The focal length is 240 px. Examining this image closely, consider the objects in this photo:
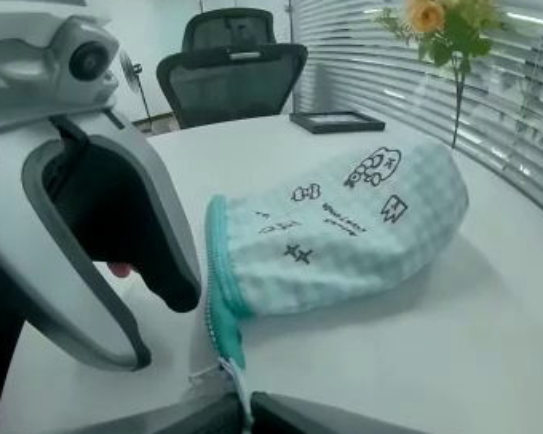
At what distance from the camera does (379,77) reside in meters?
0.65

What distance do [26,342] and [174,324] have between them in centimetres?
13.8

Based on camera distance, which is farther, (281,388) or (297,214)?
(297,214)

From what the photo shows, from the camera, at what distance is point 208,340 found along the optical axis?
0.14 m

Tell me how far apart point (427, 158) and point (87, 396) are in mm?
283

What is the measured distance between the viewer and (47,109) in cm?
7.4

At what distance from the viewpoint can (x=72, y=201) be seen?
10.3cm

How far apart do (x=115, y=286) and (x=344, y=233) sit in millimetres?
186

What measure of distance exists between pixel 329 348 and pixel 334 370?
14 millimetres

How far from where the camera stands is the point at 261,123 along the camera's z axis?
0.54 m

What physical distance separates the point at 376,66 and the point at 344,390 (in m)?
0.79

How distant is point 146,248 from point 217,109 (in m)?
0.97

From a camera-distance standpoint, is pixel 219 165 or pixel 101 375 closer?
pixel 101 375

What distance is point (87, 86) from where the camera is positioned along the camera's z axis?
0.09 metres

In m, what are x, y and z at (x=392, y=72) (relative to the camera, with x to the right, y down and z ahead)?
(0.314, -0.389, 0.594)

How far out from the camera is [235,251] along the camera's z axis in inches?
6.40

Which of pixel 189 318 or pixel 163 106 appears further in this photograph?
pixel 163 106

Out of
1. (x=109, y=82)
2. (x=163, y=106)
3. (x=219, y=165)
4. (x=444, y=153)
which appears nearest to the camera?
(x=109, y=82)

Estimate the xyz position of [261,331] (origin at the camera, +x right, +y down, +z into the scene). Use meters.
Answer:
(-0.006, 0.071, 0.140)

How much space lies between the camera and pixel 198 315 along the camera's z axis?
0.497ft

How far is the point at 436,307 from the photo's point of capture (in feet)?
0.50

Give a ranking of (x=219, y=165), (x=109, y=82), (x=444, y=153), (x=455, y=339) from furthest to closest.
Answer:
(x=219, y=165)
(x=444, y=153)
(x=455, y=339)
(x=109, y=82)

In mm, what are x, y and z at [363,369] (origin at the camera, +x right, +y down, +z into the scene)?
(56, 85, 119)
